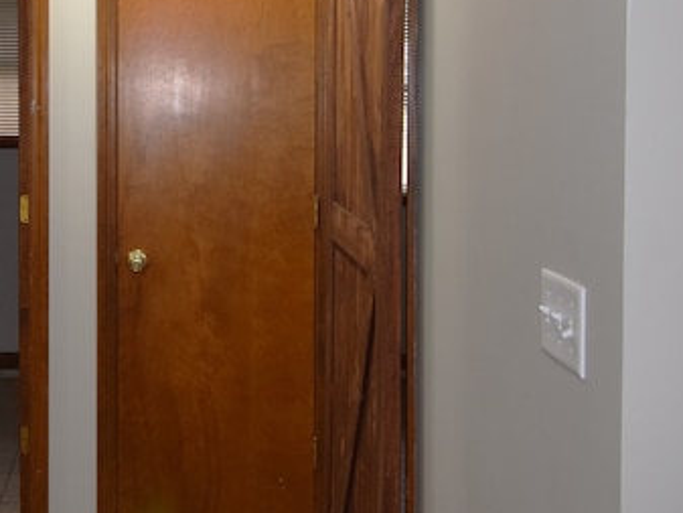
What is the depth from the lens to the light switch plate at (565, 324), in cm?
153.9
